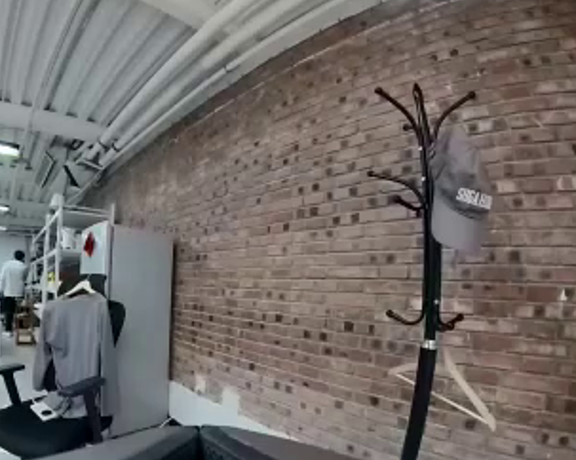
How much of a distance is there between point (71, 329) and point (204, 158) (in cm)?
152.7

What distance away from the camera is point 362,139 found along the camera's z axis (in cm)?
144.8

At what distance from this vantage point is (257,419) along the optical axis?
144.1 centimetres

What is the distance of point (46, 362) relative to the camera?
1070 mm

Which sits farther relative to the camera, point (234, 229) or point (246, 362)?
point (234, 229)

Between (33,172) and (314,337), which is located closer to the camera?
(314,337)

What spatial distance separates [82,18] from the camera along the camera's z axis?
157.0cm

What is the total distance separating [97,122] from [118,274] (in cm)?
217.0

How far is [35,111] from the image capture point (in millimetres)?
2206

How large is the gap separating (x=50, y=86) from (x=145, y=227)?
174.3 cm

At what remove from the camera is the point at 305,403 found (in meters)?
1.324

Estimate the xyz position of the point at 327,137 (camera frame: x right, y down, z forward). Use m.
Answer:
(0.218, -0.483, 1.555)

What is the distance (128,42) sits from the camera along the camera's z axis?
75.38 inches

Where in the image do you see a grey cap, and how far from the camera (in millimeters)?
[464, 194], 649 millimeters

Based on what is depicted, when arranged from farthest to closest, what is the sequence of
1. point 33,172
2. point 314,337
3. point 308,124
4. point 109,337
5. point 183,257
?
point 33,172 > point 183,257 > point 308,124 > point 314,337 > point 109,337

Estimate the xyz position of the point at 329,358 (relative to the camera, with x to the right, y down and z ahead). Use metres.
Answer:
(0.220, 0.599, 1.318)

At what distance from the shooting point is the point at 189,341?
6.212 ft

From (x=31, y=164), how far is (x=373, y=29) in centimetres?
426.1

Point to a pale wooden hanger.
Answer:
[449, 386]
